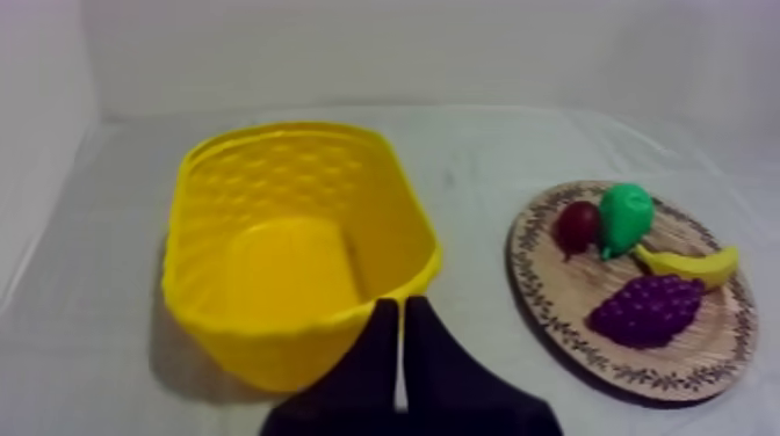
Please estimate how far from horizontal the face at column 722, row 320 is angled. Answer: 13°
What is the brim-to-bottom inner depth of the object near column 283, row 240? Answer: 111 mm
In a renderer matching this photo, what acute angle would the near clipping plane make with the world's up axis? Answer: 42°
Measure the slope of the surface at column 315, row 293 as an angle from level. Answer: 0°
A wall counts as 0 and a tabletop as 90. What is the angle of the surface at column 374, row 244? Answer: 23°
